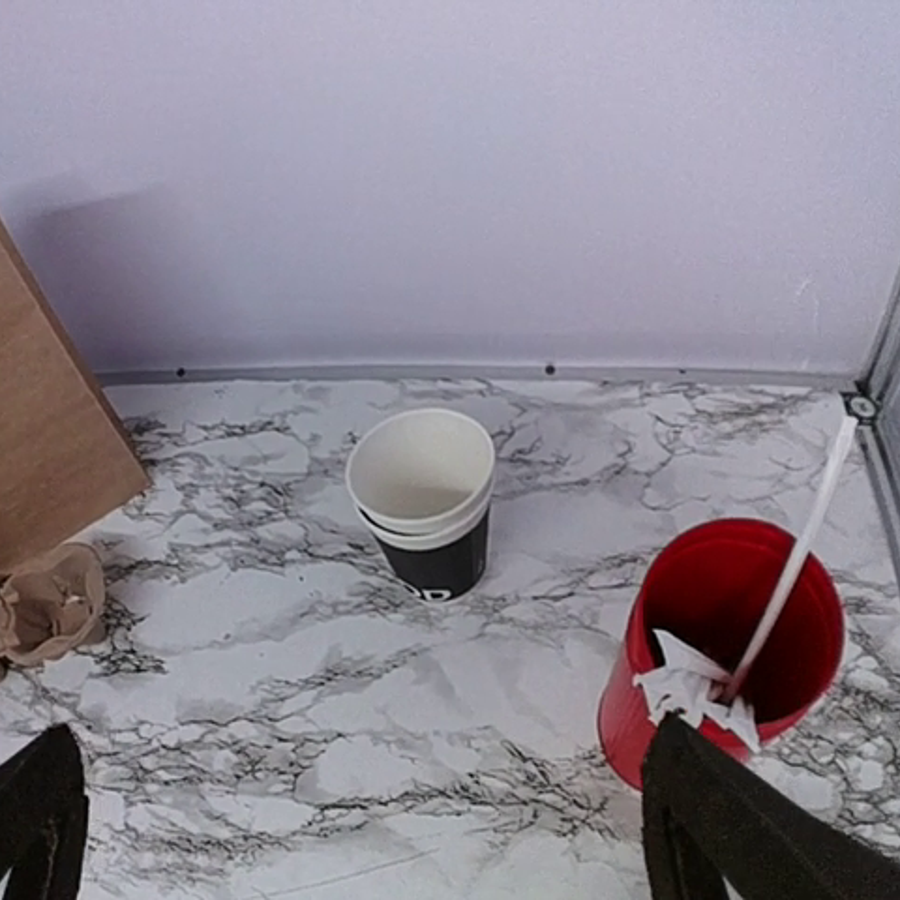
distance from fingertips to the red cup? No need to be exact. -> 29 cm
